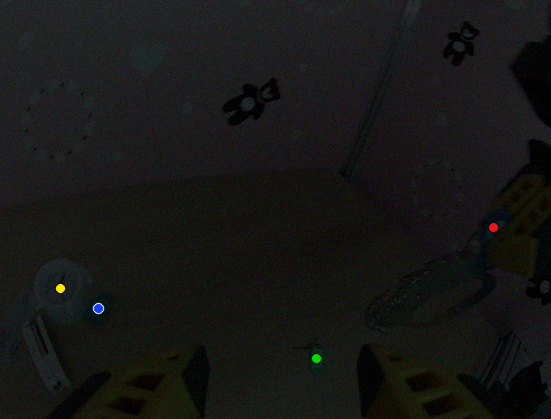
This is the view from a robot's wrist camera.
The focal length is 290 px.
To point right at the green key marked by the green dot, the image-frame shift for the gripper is down.
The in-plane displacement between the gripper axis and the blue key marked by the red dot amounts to 13 cm to the right and 1 cm up.
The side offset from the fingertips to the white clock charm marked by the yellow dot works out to 30 cm to the left.
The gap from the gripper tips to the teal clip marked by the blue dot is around 34 cm.
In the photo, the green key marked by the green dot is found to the right of the gripper.
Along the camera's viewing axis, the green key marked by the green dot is 37 cm out.
